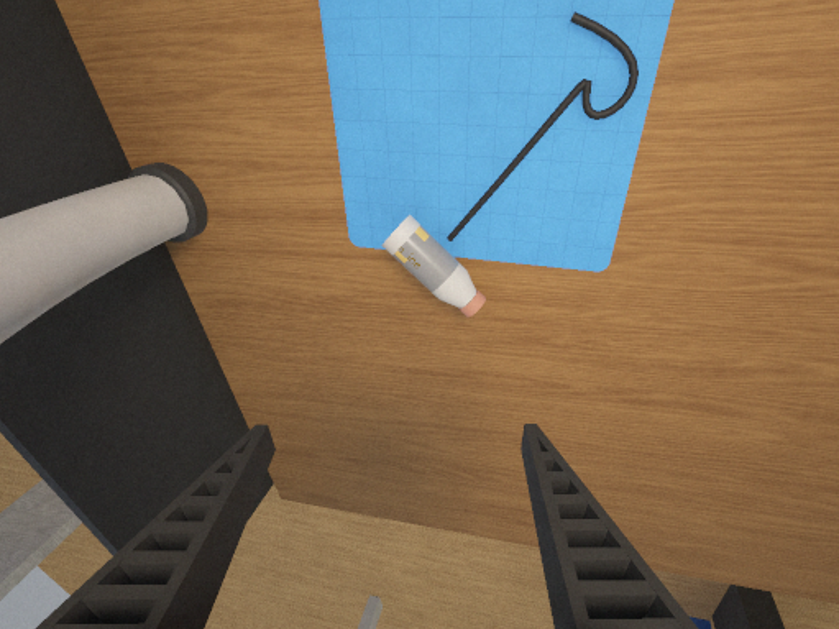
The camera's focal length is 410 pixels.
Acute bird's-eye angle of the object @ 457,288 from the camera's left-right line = 40 degrees
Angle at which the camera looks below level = 55 degrees
